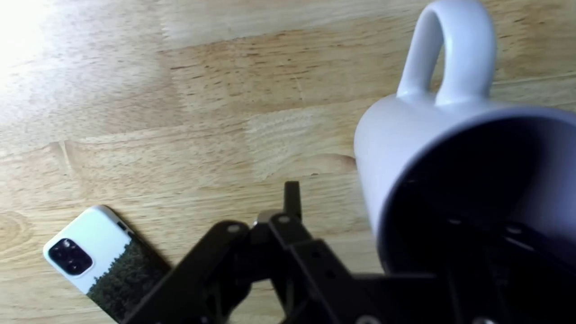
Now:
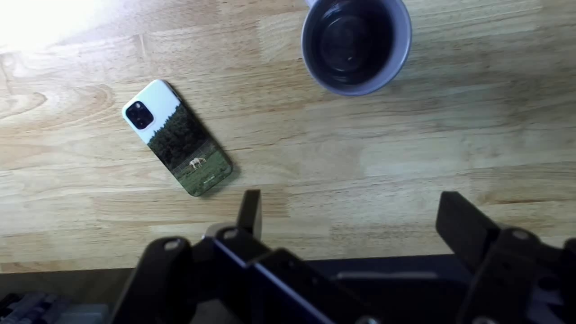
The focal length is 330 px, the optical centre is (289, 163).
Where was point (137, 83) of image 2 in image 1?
[65, 210]
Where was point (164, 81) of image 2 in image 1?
[103, 208]
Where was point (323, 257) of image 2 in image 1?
out of view
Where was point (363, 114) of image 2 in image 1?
hidden
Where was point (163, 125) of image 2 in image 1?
[107, 270]
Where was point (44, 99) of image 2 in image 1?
out of view
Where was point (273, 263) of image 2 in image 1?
on the gripper
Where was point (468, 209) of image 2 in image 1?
on the gripper
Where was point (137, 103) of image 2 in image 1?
[66, 241]
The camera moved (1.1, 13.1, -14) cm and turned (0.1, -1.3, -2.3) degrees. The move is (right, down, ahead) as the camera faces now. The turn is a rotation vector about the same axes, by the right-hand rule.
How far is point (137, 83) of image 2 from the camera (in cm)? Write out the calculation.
In image 1: (65, 210)
Lens distortion: small
With the camera's turn undone = (65, 210) rotated by (-0.1, 1.3, 2.3) degrees = (74, 201)
Shift in y = 201 − 83 = 118 px
Pixels from centre = 201 − 163 = 38 px
Depth = (focal length × move down − pixels from centre × move ahead) / shift = (330 × 13.1 − 38 × (-14)) / 118 = (4323 − (-532)) / 118 = 4855 / 118 = 41.1 cm
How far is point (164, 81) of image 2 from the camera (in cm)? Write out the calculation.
In image 1: (103, 208)
Lens distortion: small
With the camera's turn undone = (103, 208) rotated by (-0.1, 1.3, 2.3) degrees = (111, 201)
Shift in y = 201 − 81 = 120 px
Pixels from centre = 201 − 163 = 38 px
Depth = (focal length × move down − pixels from centre × move ahead) / shift = (330 × 13.1 − 38 × (-14)) / 120 = (4323 − (-532)) / 120 = 4855 / 120 = 40.5 cm
